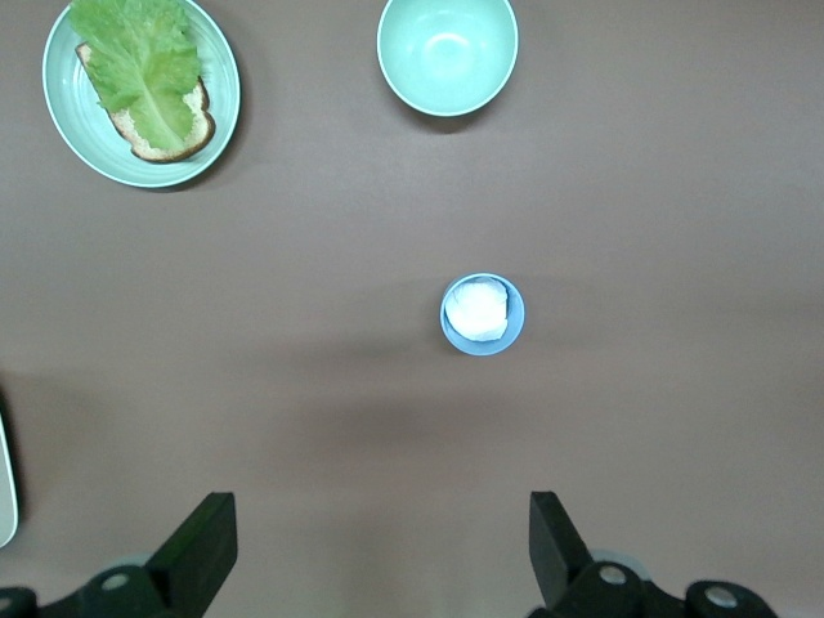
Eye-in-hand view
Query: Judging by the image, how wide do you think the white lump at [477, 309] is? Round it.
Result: About 7 centimeters.
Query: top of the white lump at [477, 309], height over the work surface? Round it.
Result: Its top is 3 centimeters up.
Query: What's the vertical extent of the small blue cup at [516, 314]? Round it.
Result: I'd say 7 centimeters.
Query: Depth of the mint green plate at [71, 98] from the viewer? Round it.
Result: I'd estimate 52 centimeters.
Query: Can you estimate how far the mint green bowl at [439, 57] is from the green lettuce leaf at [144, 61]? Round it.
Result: 30 centimeters
